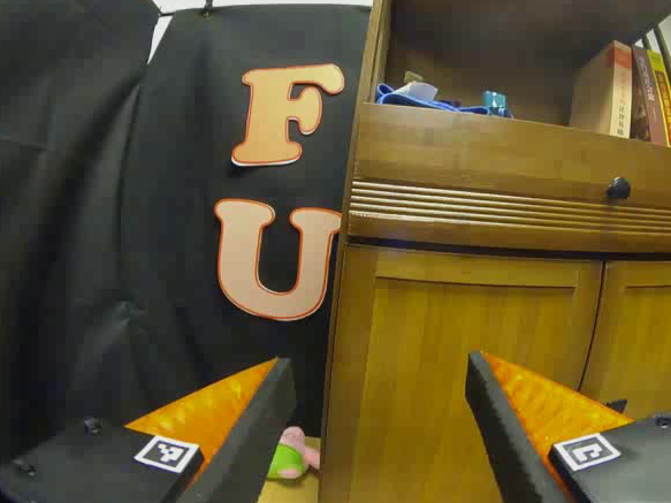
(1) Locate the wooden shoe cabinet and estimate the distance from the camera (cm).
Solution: (541,210), 31.0 centimeters
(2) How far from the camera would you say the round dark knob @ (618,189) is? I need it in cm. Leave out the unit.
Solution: 27.9
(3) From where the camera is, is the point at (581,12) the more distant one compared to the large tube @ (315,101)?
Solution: large tube not found
